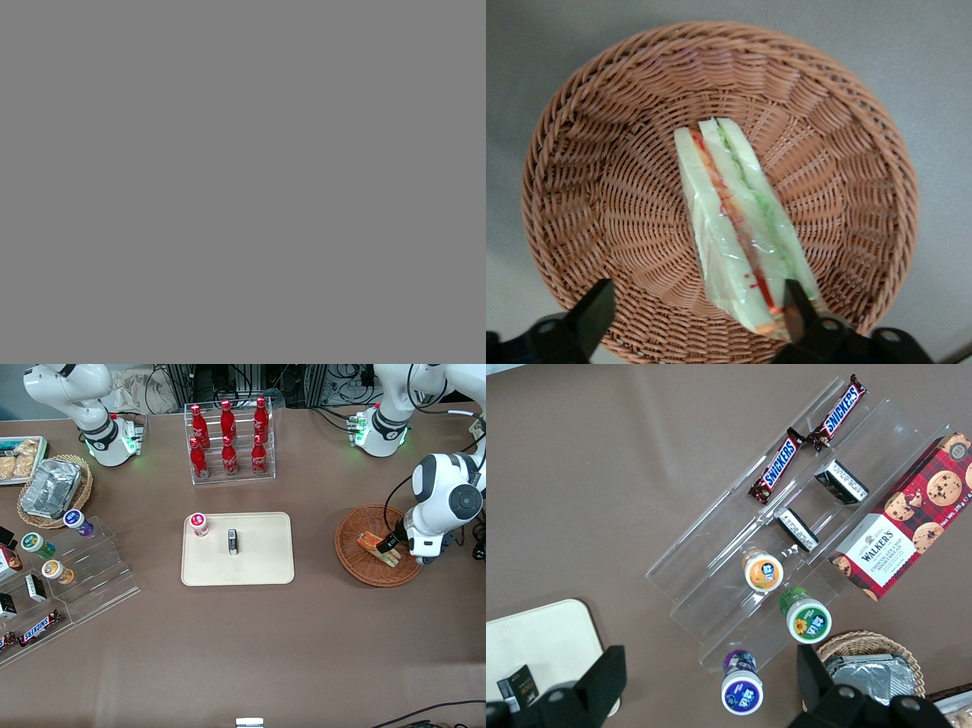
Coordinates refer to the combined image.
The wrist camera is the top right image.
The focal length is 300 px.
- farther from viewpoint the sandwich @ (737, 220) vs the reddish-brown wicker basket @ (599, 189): reddish-brown wicker basket
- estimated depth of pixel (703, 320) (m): 0.294
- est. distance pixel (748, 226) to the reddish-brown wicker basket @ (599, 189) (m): 0.156
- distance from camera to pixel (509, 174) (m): 0.275
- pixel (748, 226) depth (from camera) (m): 0.171
